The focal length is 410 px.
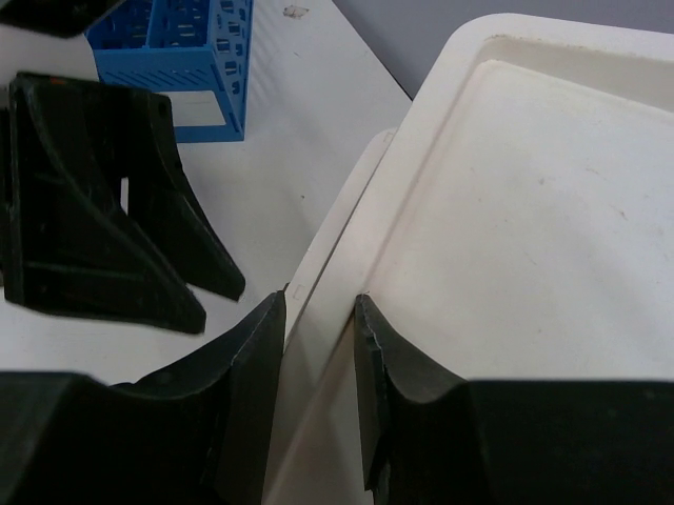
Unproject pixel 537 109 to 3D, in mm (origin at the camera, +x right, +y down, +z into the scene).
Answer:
(90, -67, 183)

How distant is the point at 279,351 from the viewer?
0.128 m

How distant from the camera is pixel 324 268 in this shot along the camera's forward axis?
0.159m

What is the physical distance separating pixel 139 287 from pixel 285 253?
0.750 ft

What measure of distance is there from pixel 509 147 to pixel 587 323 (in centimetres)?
7.9

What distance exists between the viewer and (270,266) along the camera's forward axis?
40.2 centimetres

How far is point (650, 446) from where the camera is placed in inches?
1.21

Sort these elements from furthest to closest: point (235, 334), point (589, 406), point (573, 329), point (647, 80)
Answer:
point (647, 80) > point (573, 329) > point (235, 334) > point (589, 406)

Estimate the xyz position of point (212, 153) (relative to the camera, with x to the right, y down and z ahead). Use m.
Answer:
(-0.136, -0.115, 0.447)

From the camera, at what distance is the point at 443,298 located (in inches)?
6.32

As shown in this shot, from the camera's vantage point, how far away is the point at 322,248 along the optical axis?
0.532ft

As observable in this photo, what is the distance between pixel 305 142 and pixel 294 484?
0.370 m

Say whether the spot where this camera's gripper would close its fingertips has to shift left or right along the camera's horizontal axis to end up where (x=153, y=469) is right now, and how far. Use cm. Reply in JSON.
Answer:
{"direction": "left", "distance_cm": 1.6}

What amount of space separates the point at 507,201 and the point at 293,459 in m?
0.130

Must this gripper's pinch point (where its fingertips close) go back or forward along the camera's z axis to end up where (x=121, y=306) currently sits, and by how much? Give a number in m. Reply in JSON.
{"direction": "forward", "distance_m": 0.037}

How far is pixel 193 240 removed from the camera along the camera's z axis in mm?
227

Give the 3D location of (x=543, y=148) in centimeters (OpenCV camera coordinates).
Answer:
(8.9, -4.7, 17.6)

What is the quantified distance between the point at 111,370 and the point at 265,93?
1.089ft

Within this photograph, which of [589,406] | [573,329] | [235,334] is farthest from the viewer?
[573,329]

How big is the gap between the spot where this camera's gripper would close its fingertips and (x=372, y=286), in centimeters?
2.4

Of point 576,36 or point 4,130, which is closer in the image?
point 4,130

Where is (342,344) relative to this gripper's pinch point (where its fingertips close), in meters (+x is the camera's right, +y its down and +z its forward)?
(0.008, 0.015, 0.000)

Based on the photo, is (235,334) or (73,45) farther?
(73,45)

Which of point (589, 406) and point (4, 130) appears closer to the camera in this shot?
point (589, 406)

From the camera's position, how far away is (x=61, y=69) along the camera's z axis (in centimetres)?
17.6

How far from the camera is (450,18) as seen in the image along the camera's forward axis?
36.5cm

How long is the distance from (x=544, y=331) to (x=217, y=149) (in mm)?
389
